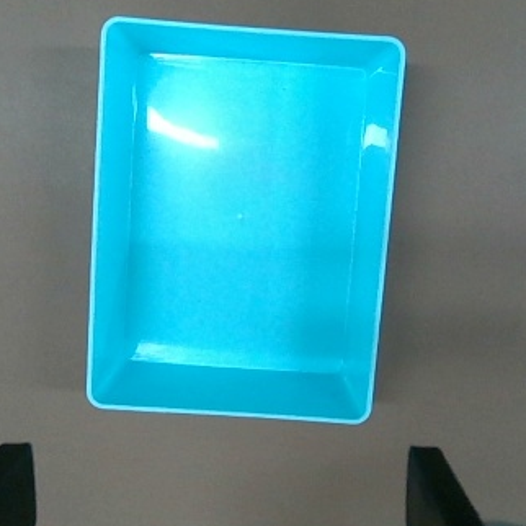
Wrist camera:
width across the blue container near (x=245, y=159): 25 cm
